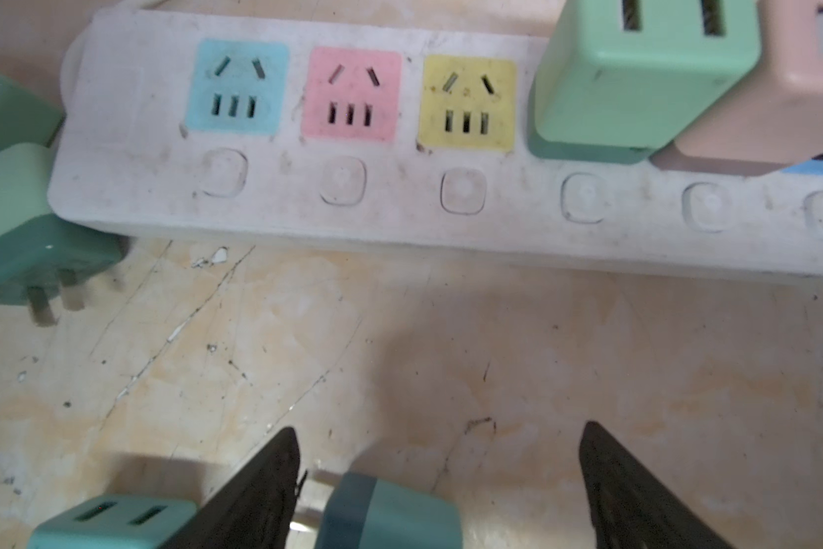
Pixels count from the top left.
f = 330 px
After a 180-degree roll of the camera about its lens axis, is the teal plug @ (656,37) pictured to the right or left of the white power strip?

left

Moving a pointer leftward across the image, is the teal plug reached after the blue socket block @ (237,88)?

no

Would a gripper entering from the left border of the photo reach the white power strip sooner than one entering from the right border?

yes

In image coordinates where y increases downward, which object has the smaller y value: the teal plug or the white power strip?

the teal plug

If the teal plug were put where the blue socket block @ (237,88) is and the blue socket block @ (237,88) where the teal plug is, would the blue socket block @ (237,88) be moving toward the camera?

yes

